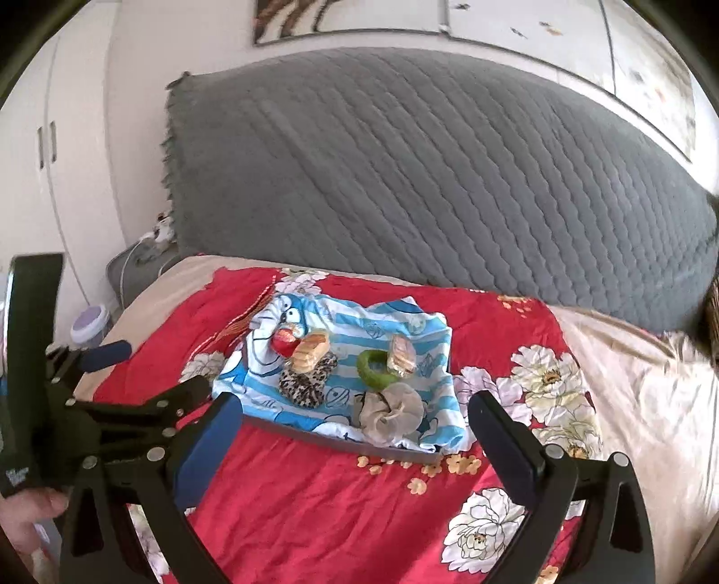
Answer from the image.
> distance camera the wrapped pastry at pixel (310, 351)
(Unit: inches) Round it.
Depth: 15 inches.
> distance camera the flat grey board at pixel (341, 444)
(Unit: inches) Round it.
Depth: 12 inches.
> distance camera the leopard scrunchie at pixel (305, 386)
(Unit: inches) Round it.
Depth: 15 inches.
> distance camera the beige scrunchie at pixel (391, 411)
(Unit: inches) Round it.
Depth: 12 inches.
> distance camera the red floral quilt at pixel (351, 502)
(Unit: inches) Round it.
Depth: 10 inches.
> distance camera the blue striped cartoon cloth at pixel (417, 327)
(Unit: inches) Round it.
Depth: 17 inches.
